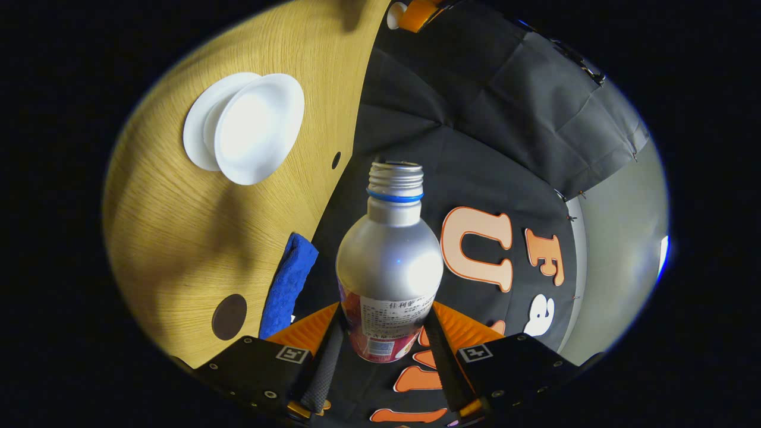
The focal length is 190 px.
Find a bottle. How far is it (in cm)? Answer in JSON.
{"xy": [389, 262], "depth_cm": 8.1}
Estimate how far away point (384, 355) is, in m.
0.113
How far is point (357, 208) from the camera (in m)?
0.552
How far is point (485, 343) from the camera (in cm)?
6.3
